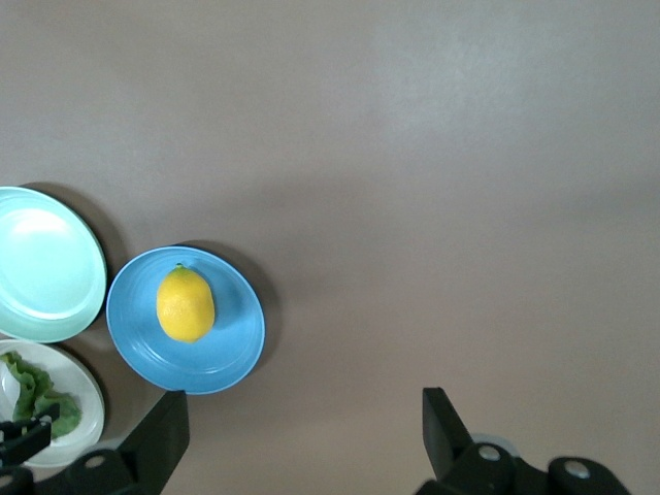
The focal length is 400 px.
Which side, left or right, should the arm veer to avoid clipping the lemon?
right
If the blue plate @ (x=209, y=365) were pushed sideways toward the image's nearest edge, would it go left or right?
left
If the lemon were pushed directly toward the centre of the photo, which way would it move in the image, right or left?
right
